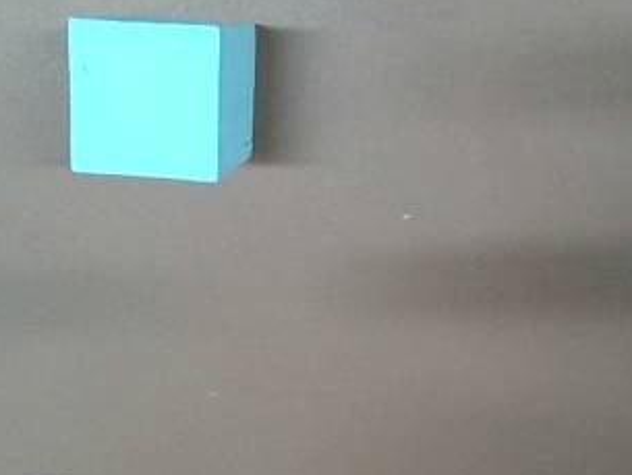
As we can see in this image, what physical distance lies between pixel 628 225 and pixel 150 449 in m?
0.259

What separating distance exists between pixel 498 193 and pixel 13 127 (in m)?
0.226

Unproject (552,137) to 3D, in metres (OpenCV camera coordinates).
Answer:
(0.103, -0.043, 0.345)

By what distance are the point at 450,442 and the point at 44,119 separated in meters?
0.246

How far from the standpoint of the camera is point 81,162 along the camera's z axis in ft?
1.037

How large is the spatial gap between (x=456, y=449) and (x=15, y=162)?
25.2 cm

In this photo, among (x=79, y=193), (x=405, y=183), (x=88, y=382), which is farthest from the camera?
(x=88, y=382)

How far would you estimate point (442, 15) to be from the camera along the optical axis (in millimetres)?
339

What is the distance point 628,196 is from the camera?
34.6 cm

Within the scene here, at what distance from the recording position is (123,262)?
0.391 m

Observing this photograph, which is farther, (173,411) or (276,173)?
(173,411)

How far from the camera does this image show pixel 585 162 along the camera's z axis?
1.132 ft

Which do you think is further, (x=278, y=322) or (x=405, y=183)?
(x=278, y=322)

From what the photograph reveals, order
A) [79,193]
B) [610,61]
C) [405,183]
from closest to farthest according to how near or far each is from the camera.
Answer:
[610,61]
[405,183]
[79,193]

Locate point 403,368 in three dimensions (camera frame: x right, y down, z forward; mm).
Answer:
(42, 62, 383)

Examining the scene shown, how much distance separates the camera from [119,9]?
14.19 inches

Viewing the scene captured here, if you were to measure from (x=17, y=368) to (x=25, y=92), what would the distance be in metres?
0.140

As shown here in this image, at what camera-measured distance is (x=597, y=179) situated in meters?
0.346

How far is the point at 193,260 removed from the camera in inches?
15.18

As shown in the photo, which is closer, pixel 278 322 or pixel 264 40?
pixel 264 40

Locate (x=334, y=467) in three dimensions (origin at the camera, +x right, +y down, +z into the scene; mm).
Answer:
(10, 115, 402)

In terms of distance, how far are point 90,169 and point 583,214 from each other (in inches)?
8.26

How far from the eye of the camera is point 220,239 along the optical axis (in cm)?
38.1
